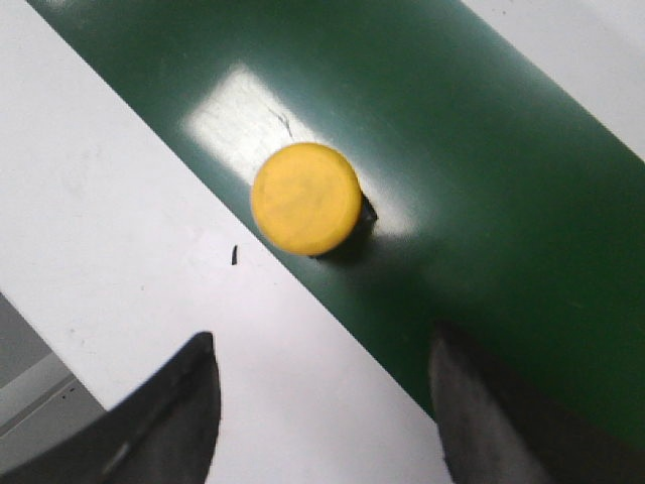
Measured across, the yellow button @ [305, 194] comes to 1.1 inches.
